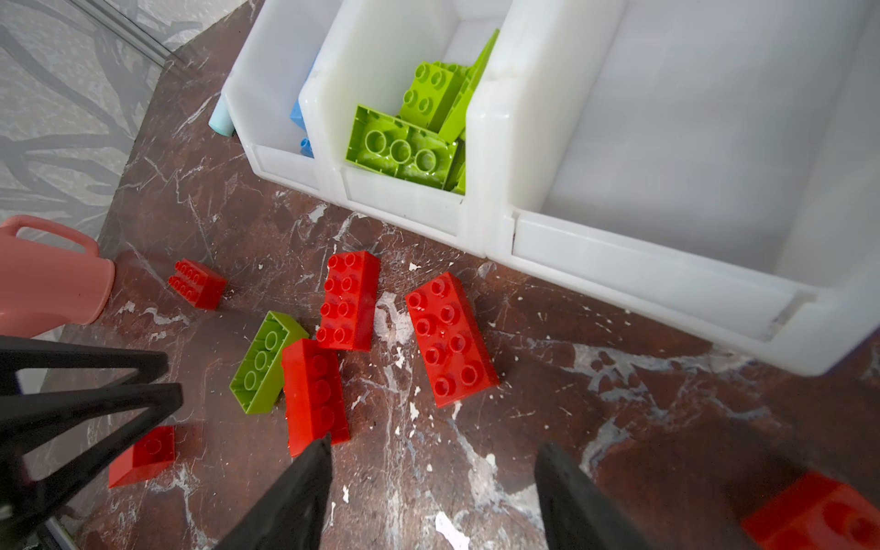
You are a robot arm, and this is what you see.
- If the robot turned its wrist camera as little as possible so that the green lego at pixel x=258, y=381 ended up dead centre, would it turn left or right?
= left
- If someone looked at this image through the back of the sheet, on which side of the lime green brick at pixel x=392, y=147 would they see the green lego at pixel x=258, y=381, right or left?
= right
